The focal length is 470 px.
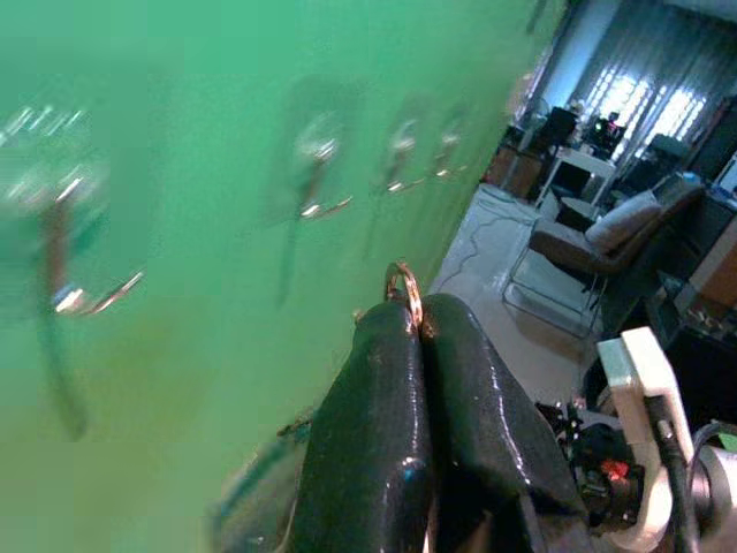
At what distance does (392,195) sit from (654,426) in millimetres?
221

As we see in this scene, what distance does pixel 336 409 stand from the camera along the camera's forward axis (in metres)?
0.065

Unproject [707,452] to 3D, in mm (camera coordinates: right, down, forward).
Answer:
(169, 88, 233)

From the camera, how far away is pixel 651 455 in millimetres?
220

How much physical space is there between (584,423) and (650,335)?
0.236ft

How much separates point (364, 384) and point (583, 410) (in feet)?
0.824

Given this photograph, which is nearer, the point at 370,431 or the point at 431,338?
the point at 370,431

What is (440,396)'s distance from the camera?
6.9cm

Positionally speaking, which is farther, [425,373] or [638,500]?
[638,500]

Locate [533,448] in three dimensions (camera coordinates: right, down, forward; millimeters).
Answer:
(21, 23, 61)

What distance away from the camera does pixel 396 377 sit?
67 millimetres

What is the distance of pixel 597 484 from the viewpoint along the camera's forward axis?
0.747ft

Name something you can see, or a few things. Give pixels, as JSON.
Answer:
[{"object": "key ring", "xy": [403, 286]}]

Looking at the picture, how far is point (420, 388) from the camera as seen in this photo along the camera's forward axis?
0.068m

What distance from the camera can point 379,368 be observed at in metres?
0.069

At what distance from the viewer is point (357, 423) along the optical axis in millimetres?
61

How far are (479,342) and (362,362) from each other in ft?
0.066

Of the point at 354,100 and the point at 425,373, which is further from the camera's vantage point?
the point at 354,100
